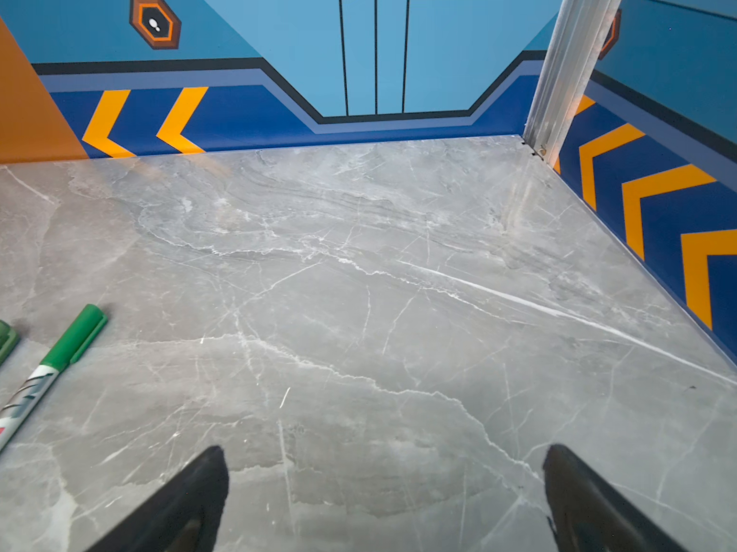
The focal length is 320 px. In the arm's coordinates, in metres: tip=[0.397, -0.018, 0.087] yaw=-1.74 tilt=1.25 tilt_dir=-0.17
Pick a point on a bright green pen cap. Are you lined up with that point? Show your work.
Bright green pen cap: at (66, 353)
Spot straight below the gripper: (385, 519)
Offset right in the image ≈ -0.193 m
Offset up in the image ≈ 0.075 m
Image right, in the arm's axes = (cos(yaw), sin(yaw)) = (cos(-1.74), sin(-1.74)) = (-0.168, -0.986)
Image up, in the arm's axes = (-sin(yaw), cos(yaw)) = (0.986, -0.168)
Move = offset right × image right + offset up × image up = -0.193 × (-0.168, -0.986) + 0.075 × (0.986, -0.168) = (0.106, 0.178) m
Target = tip + move = (0.397, -0.018) + (0.106, 0.178) = (0.503, 0.160) m
Distance to move = √(0.106² + 0.178²) = 0.207 m
Lined up (within 0.02 m)? 0.207 ≥ 0.02, so no
